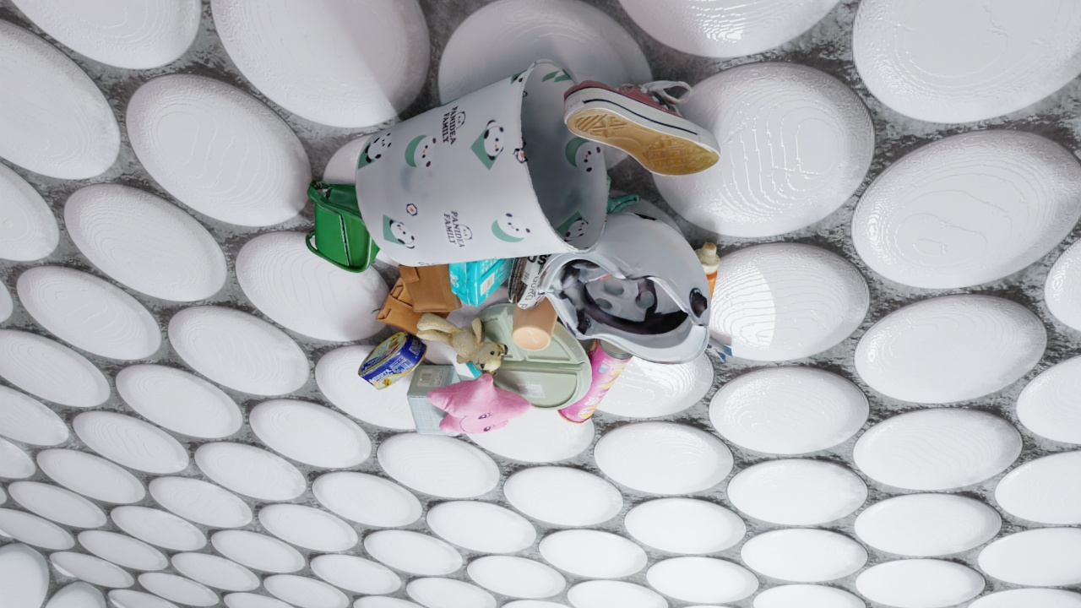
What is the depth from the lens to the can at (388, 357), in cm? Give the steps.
Opposite edges: (369, 383), (416, 336)
Real size across the view ≈ 12.0 cm
Apparent size = √((416 − 369)² + (383 − 336)²) = 66 px
Focal length ≈ 770 px
Depth = focal length × real size / apparent size = 770 × 12.0 / 66 = 140.0 cm
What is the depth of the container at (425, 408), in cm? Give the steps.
Opposite edges: (440, 364), (423, 434)
Real size across the view ≈ 13.3 cm
Apparent size = √((440 − 423)² + (434 − 364)²) = 72 px
Depth = focal length × real size / apparent size = 770 × 13.3 / 72 = 142.2 cm
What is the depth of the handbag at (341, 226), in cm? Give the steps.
Opposite edges: (341, 183), (342, 269)
Real size across the view ≈ 12.8 cm
Apparent size = √((342 − 341)² + (269 − 183)²) = 86 px
Depth = focal length × real size / apparent size = 770 × 12.8 / 86 = 114.6 cm
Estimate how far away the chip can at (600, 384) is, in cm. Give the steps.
Opposite edges: (614, 346), (572, 422)
Real size across the view ≈ 15.1 cm
Apparent size = √((614 − 572)² + (422 − 346)²) = 87 px
Depth = focal length × real size / apparent size = 770 × 15.1 / 87 = 133.6 cm
